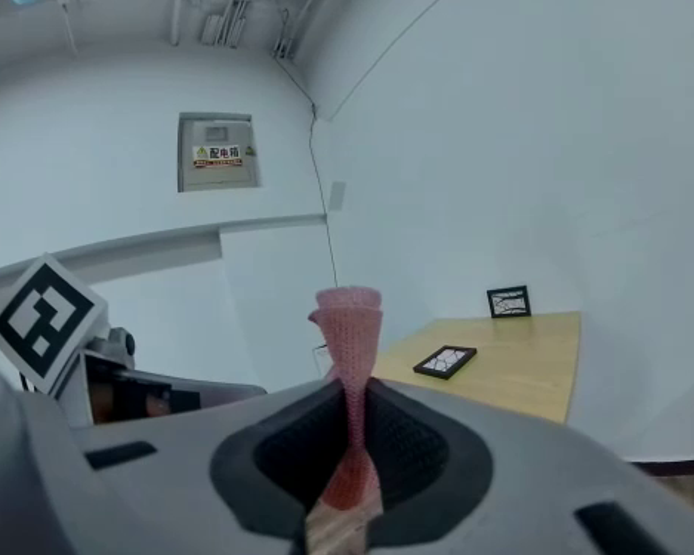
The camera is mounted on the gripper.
[request] I'm wondering how far the cloth at (348,324) is from the surface at (336,376).
[reply] Approximately 25 millimetres.
[request] Would the surface at (191,261) be farther from the viewpoint than the cloth at (348,324)?
[reply] Yes.
[request] How far is the surface at (466,318) from where the picture was taken?
[reply] Approximately 855 millimetres.
[request] Please tell me the depth of the surface at (204,196) as seen from the camera.
[reply] Approximately 1030 millimetres.
[request] At what distance from the camera does the surface at (193,305) appear?
[reply] Approximately 1043 millimetres.
[request] Depth reading at the surface at (204,302)?
[reply] Approximately 1076 millimetres.
[request] What's the depth to the surface at (336,376)?
[reply] Approximately 101 millimetres.
[request] Tell me how far into the scene the surface at (233,133) sits, measured from the camera.
[reply] Approximately 1179 millimetres.
